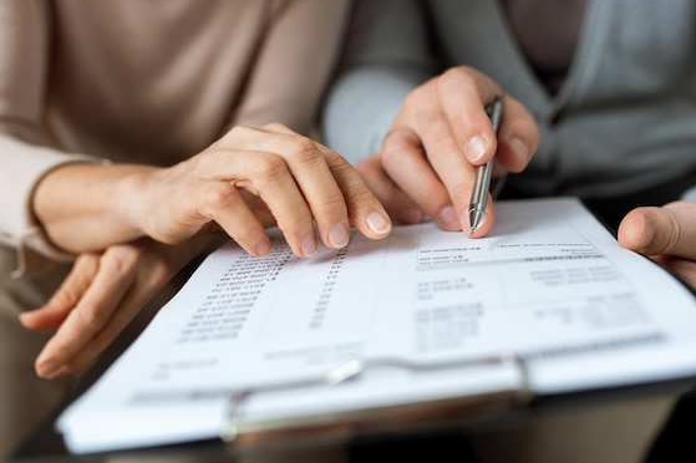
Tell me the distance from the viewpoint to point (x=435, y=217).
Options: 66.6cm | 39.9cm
39.9cm

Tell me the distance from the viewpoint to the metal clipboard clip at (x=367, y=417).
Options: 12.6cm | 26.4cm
26.4cm

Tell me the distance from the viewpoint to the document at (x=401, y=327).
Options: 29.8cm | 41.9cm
29.8cm

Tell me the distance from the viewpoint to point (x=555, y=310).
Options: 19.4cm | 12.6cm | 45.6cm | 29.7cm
29.7cm

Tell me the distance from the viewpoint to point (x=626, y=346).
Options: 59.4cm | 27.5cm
27.5cm

